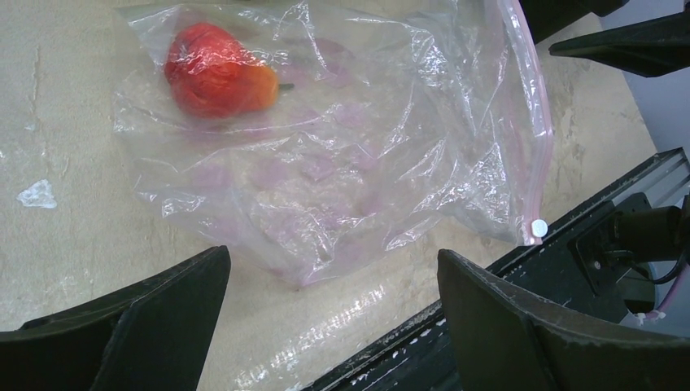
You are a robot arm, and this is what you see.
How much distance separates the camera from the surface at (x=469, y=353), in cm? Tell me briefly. The surface at (x=469, y=353) sits 10.8 centimeters from the camera.
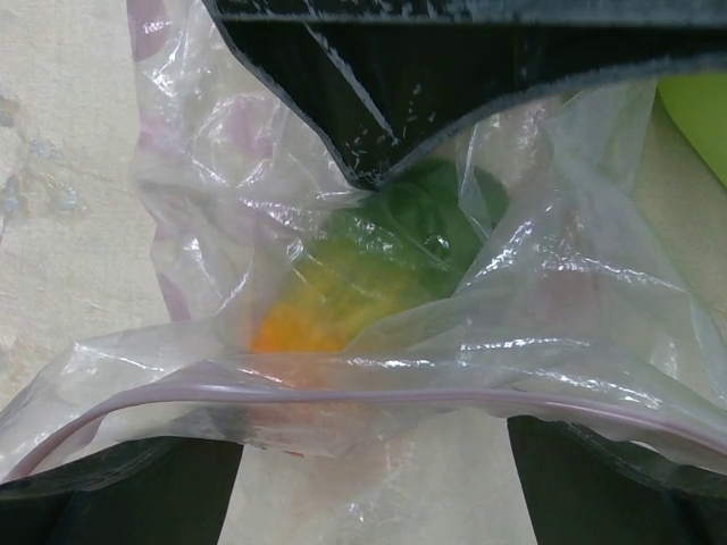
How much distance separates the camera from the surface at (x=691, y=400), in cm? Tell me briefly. The surface at (x=691, y=400) sits 18.6 centimeters from the camera.
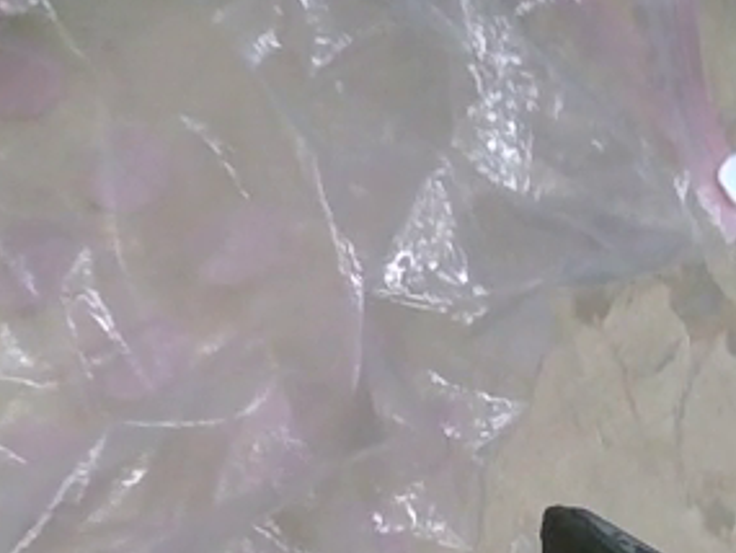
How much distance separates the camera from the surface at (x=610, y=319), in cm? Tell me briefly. The surface at (x=610, y=319) sits 37.8 centimeters from the camera.
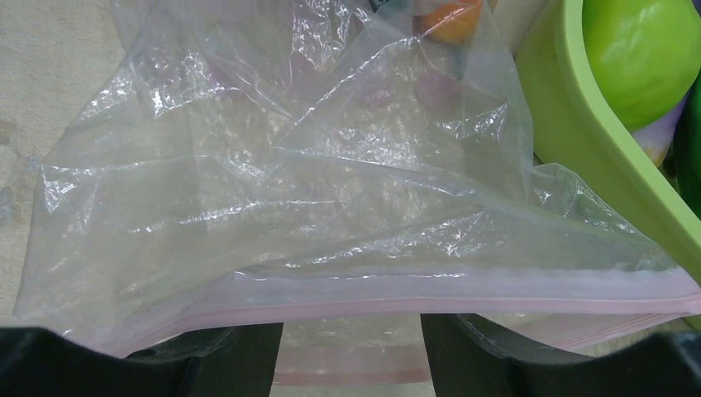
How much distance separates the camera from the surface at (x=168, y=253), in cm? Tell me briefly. The surface at (x=168, y=253) sits 19.1 centimeters from the camera.
